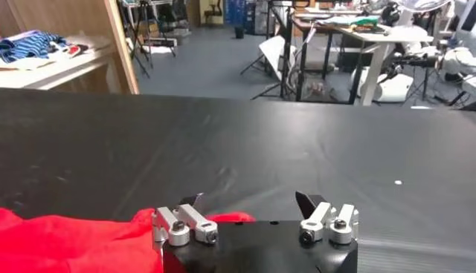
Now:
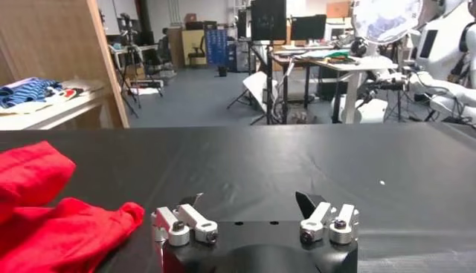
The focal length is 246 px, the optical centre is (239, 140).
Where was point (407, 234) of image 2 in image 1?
[421, 249]
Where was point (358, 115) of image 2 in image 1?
[379, 91]
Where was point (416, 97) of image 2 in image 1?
[447, 76]
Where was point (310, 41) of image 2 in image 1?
[337, 4]
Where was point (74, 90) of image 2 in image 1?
[79, 47]
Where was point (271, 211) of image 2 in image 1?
[269, 205]
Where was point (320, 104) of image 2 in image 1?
[339, 76]
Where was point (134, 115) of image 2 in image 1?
[146, 75]
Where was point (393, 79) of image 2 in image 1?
[425, 54]
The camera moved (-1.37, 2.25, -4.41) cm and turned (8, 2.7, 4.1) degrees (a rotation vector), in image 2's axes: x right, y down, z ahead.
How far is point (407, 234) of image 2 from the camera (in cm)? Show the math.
Match in image 1: (421, 249)
Lens distortion: small
Without the rotation = (421, 249) rotated by (-8, -2.7, -4.1) degrees = (424, 274)
Shift in y = 274 − 234 = 40 px
Pixels from centre = 274 − 140 = 134 px
Depth = (focal length × move down − pixels from centre × move ahead) ÷ shift = (246 × 2.25 − 134 × (-4.41)) ÷ 40 = (553.5 − (-590.94)) ÷ 40 = 1144.44 ÷ 40 = 28.6 cm
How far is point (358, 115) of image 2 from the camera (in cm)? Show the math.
Match in image 1: (379, 91)
Lens distortion: small
Without the rotation = (379, 91) rotated by (-8, -2.7, -4.1) degrees = (359, 118)
Shift in y = 118 − 115 = 3 px, too small to triangulate
Estimated depth ≈ 255.2 cm
